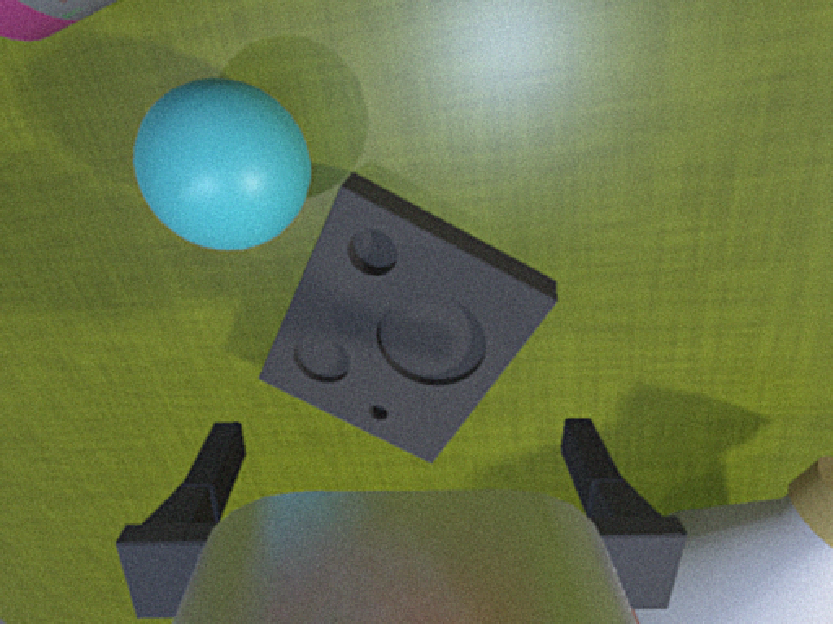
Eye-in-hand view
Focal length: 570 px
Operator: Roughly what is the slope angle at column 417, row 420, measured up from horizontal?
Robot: 0 degrees
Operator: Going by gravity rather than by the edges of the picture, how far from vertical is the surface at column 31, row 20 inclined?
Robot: 23 degrees
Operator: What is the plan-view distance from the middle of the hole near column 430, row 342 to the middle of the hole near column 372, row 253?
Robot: 4 cm
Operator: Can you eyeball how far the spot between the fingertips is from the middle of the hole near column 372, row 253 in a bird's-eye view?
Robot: 4 cm
